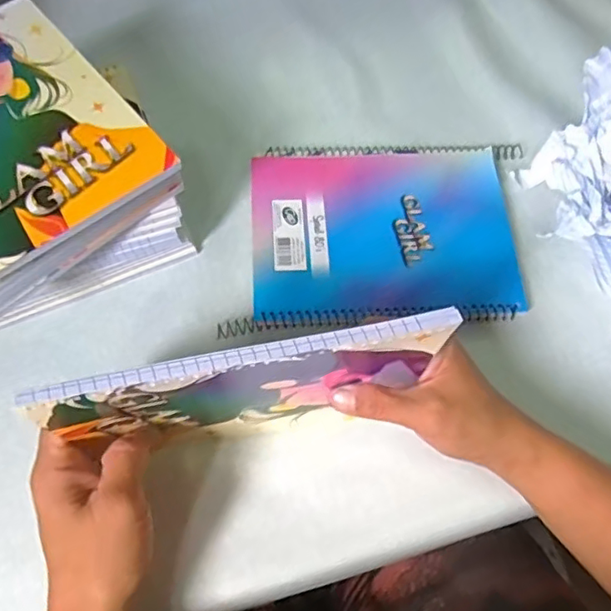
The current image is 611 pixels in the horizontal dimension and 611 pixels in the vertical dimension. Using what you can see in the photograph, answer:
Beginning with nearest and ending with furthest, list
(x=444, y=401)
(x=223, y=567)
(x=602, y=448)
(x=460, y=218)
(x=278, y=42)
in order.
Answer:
(x=444, y=401), (x=223, y=567), (x=602, y=448), (x=460, y=218), (x=278, y=42)

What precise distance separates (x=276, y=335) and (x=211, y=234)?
0.103 m

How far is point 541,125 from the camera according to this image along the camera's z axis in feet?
1.632

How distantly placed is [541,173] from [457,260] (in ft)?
0.370

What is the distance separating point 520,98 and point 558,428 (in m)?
0.298

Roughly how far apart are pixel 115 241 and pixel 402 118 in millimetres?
272

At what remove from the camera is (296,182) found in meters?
0.460

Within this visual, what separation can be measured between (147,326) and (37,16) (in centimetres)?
23.3

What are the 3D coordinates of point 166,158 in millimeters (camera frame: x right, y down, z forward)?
(-87, -92, 361)

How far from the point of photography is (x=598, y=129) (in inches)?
17.29

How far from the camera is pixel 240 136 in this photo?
1.617ft

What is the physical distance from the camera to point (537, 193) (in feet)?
1.560

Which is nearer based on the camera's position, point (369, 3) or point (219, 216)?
point (219, 216)

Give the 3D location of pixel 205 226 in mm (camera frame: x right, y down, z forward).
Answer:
(-79, -63, 455)

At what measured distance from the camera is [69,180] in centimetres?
35.2

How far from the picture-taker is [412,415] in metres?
0.312

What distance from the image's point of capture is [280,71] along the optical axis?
532 millimetres

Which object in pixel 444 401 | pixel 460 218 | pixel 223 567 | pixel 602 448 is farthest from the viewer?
pixel 460 218

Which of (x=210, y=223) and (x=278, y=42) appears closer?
(x=210, y=223)

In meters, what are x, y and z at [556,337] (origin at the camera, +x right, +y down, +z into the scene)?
(0.182, 0.023, 0.419)

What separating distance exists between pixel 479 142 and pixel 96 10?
1.241 ft

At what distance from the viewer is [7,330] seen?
407mm

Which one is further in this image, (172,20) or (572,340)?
(172,20)
